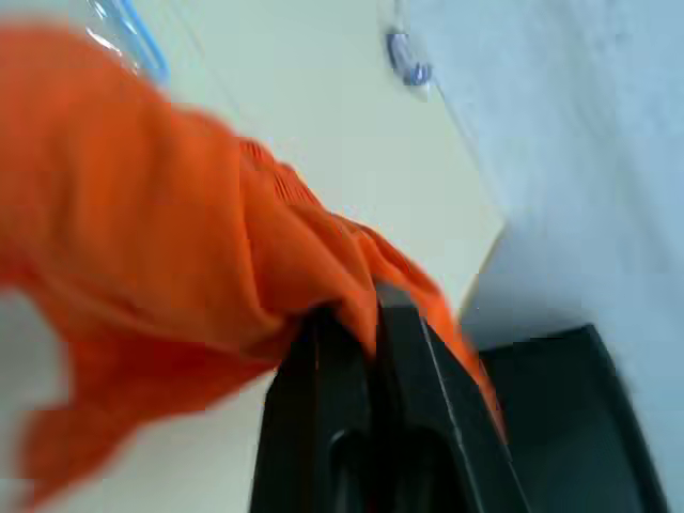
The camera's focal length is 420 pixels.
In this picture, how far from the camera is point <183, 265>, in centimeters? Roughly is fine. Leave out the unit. 7
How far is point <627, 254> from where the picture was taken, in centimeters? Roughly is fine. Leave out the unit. 69
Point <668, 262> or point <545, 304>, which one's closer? point <668, 262>
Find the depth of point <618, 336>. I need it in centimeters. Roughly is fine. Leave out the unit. 78
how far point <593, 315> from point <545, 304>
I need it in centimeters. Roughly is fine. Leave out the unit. 9
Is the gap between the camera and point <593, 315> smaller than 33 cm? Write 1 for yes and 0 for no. 0
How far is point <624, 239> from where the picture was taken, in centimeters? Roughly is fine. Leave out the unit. 68
